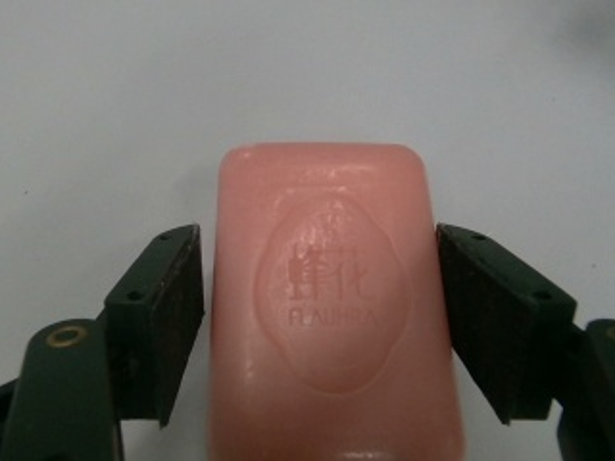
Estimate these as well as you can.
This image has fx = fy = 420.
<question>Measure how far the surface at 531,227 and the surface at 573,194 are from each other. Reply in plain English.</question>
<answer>The distance separating the surface at 531,227 and the surface at 573,194 is roughly 1.9 centimetres.</answer>
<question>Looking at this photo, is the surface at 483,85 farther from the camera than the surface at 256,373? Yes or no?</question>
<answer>yes</answer>
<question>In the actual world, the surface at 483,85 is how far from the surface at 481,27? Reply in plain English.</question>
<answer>The real-world distance between the surface at 483,85 and the surface at 481,27 is approximately 2.7 centimetres.</answer>
